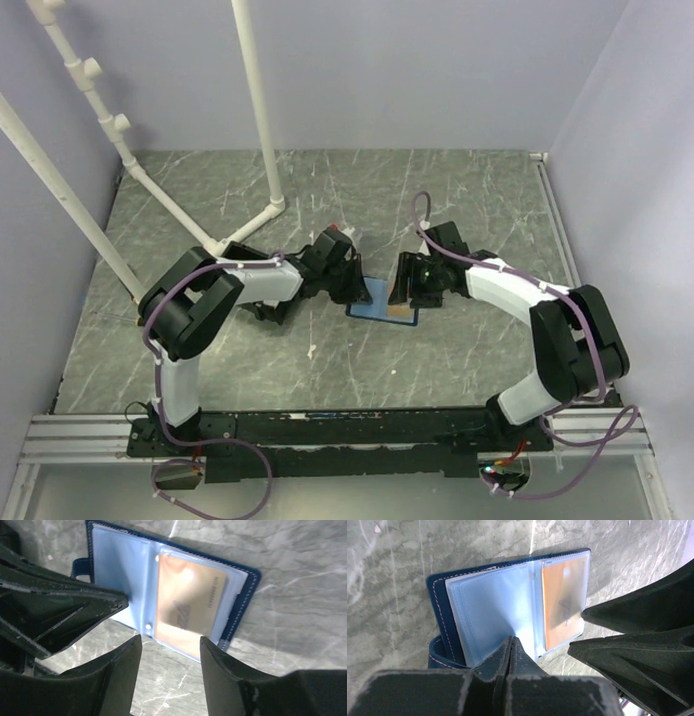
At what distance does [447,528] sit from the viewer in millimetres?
104

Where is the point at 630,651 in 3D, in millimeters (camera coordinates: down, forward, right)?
(22, 119, 75)

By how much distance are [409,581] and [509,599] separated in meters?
0.066

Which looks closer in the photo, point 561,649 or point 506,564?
point 506,564

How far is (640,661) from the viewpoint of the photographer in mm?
120

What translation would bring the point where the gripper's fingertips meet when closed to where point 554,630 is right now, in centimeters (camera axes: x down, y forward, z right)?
(-0.6, 2.8, 4.1)

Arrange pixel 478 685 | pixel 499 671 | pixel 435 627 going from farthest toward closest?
pixel 435 627 → pixel 499 671 → pixel 478 685

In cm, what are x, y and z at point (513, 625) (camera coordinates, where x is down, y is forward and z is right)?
(0.5, 14.5, -0.5)

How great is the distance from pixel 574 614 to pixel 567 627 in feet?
0.052

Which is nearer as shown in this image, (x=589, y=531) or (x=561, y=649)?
(x=589, y=531)

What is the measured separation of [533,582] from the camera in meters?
0.144

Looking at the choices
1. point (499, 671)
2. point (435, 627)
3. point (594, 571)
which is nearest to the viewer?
point (499, 671)

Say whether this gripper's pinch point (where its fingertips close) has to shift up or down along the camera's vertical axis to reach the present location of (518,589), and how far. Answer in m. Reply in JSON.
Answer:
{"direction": "up", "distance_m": 0.041}

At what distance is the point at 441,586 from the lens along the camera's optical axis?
10.6cm

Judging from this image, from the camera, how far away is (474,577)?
116mm

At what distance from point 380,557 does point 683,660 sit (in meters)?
0.180

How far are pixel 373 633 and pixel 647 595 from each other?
7.81 inches

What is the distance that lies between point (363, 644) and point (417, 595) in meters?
0.039

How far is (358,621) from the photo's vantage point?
0.304ft

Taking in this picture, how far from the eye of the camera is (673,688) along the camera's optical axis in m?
0.111

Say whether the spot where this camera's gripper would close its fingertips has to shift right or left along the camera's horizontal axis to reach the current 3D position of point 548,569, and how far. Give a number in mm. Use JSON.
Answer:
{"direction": "right", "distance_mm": 29}

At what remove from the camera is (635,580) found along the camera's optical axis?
283mm

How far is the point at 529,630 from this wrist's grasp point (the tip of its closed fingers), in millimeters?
19

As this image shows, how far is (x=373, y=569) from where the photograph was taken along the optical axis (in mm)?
90

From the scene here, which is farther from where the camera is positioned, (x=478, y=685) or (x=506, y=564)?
(x=506, y=564)

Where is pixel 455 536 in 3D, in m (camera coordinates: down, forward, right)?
(-0.051, 0.108, -0.040)

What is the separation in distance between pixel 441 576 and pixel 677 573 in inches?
6.89
